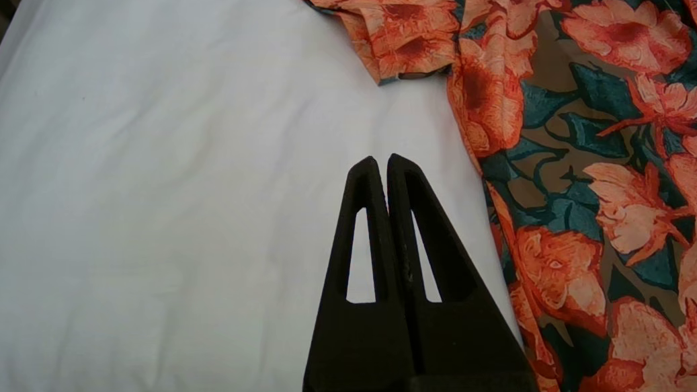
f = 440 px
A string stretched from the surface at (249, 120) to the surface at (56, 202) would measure 161 millimetres.
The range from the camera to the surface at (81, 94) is 382 millimetres.
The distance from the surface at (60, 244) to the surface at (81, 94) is 143 millimetres.
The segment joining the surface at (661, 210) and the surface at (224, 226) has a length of 306 millimetres.
